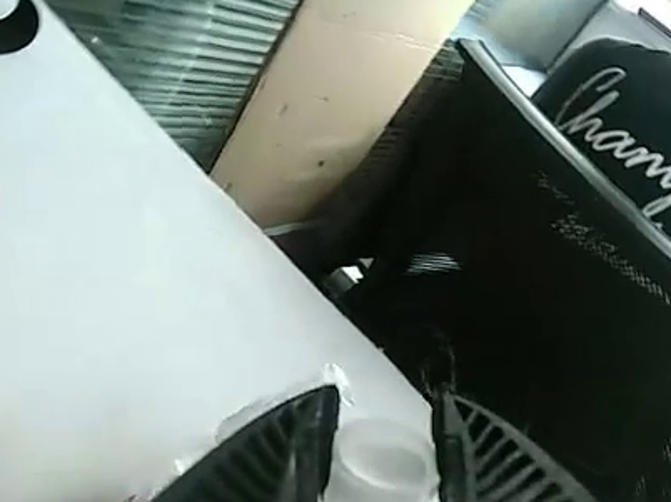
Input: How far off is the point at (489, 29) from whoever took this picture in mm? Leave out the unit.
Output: 1726
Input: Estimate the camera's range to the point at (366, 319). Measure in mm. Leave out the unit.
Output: 739
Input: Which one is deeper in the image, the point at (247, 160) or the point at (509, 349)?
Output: point at (247, 160)
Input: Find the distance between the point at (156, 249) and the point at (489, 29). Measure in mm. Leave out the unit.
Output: 1411
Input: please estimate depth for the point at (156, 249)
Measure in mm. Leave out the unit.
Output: 495
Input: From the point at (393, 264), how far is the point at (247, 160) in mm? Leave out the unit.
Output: 711
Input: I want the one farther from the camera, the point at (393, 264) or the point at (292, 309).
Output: point at (393, 264)
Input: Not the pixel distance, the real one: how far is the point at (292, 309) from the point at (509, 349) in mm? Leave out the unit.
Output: 224
